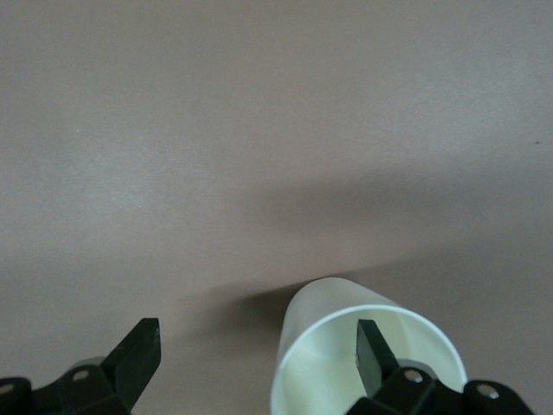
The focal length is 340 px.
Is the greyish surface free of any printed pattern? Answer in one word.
Yes
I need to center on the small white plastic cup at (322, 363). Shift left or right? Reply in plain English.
In this image, the small white plastic cup at (322, 363) sits on the gripper's right.
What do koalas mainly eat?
Koalas mainly eat eucalyptus leaves.
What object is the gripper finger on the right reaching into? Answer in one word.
Cup
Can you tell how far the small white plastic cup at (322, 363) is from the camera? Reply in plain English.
The small white plastic cup at (322, 363) appears at a camera distance of 21.0 centimeters.
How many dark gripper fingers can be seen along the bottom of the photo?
Two fingers
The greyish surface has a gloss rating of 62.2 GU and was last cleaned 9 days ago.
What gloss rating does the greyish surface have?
62.2 GU
